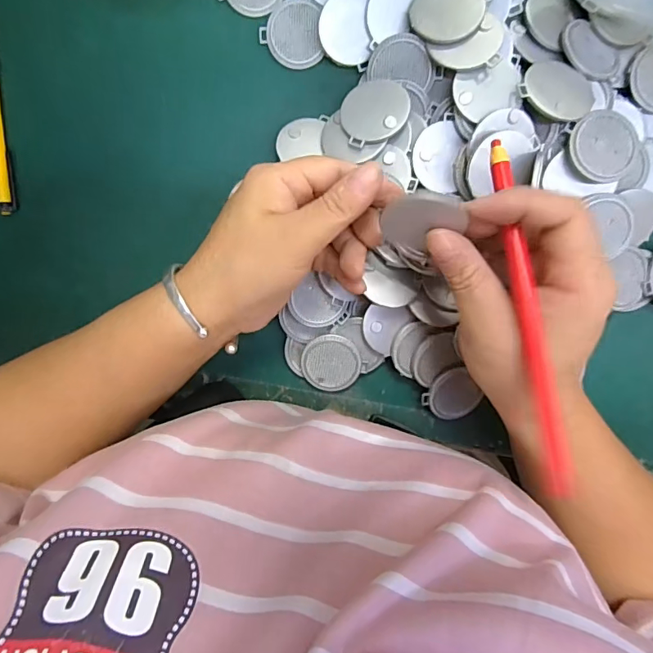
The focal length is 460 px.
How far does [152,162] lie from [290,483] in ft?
0.733

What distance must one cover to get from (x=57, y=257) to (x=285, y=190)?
181 mm

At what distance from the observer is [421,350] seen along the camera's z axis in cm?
30.7

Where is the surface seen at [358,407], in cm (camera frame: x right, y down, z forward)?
(2.1, 5.6, 33.3)

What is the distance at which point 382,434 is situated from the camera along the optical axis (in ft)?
0.844

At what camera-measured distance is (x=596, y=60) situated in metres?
0.280

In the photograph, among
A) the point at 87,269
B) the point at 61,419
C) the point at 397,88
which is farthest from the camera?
the point at 87,269

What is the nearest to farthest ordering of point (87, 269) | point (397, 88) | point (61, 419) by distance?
point (61, 419) → point (397, 88) → point (87, 269)

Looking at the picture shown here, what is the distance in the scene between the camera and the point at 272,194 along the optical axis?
0.721 ft

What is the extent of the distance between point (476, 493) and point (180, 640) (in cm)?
14.3

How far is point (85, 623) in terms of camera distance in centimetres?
14.0

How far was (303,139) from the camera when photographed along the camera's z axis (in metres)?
0.286

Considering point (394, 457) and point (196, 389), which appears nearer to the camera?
point (394, 457)

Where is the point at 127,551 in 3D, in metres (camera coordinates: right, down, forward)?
(-0.071, 0.080, 0.163)

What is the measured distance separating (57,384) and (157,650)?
5.51 inches

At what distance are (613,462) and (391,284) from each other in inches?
5.87

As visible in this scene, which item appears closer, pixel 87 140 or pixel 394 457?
pixel 394 457

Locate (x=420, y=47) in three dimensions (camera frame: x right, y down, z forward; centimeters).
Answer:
(5.4, -16.5, 27.1)

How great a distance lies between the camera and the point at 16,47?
0.275 m

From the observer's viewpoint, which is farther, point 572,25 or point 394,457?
point 572,25

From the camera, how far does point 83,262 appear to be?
0.303 metres

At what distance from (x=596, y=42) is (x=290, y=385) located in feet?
0.929

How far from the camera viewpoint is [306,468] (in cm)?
22.1
